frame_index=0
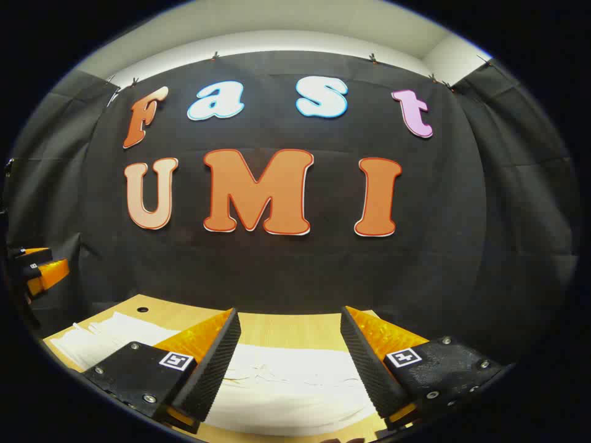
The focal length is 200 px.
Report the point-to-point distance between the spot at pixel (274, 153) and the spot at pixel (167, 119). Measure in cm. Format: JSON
{"estimate_cm": 49.3}

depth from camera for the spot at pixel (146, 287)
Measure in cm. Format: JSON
{"estimate_cm": 64.6}

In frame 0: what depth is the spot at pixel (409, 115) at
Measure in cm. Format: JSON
{"estimate_cm": 60.1}

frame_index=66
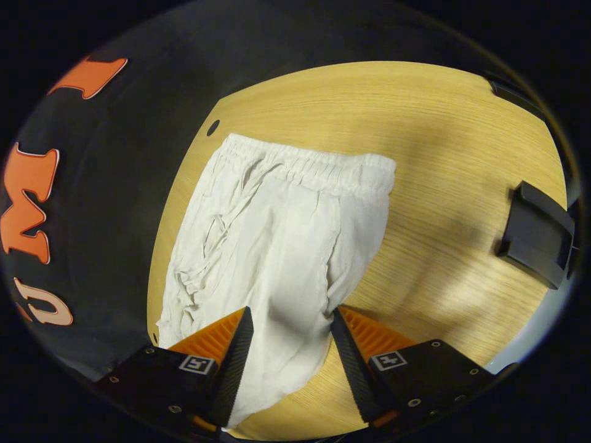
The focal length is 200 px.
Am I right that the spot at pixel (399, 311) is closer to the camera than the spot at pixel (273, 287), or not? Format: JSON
{"estimate": true}

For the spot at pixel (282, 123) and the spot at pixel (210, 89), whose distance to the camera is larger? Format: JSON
{"estimate": "spot at pixel (210, 89)"}

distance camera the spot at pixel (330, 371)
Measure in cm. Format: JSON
{"estimate_cm": 12.4}

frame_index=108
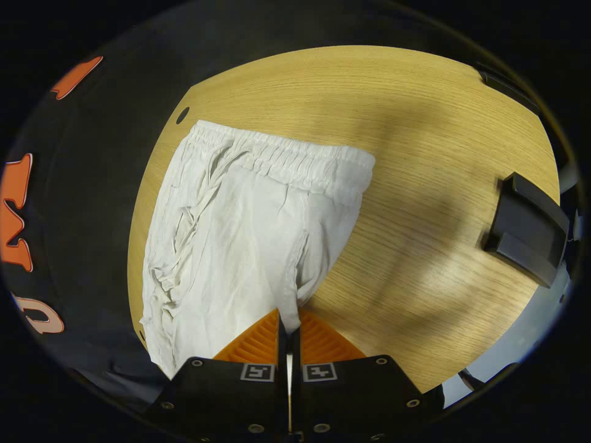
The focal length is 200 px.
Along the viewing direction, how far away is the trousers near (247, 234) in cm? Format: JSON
{"estimate_cm": 16.7}

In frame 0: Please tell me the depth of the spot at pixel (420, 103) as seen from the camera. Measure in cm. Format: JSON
{"estimate_cm": 58.8}

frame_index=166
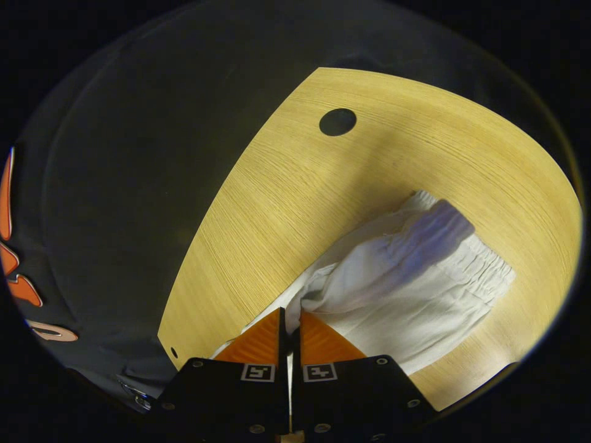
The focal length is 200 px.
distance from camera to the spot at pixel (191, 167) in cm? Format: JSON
{"estimate_cm": 28.4}

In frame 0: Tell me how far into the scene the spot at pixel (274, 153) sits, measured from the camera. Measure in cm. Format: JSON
{"estimate_cm": 61.0}

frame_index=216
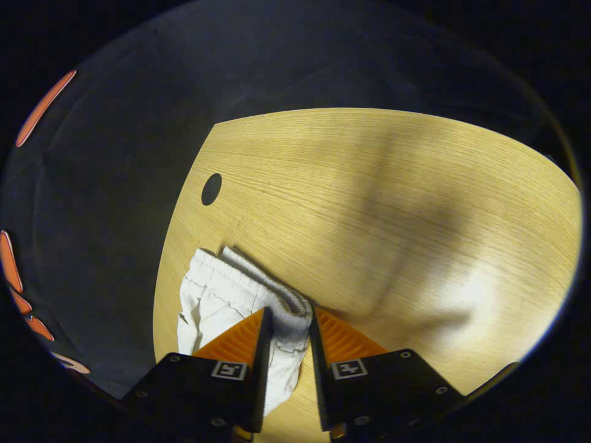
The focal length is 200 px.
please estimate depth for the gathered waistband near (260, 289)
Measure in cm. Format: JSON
{"estimate_cm": 14.9}

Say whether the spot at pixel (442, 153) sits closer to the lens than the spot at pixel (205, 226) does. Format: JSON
{"estimate": true}

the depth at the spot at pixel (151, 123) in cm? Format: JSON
{"estimate_cm": 25.9}

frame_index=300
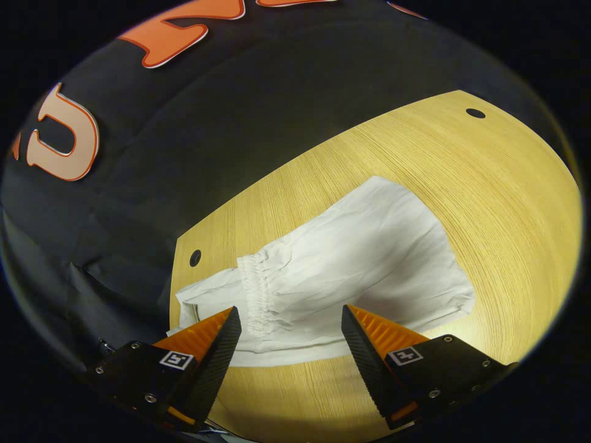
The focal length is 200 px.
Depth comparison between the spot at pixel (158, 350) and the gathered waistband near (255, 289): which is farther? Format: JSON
{"estimate": "gathered waistband near (255, 289)"}

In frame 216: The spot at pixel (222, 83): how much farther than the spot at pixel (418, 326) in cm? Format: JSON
{"estimate_cm": 20.2}

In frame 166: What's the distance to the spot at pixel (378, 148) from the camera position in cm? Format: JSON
{"estimate_cm": 19.7}

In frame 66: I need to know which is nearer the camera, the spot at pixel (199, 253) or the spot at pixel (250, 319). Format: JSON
{"estimate": "spot at pixel (250, 319)"}

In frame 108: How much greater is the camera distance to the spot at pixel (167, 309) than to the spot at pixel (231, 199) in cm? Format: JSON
{"estimate_cm": 5.0}

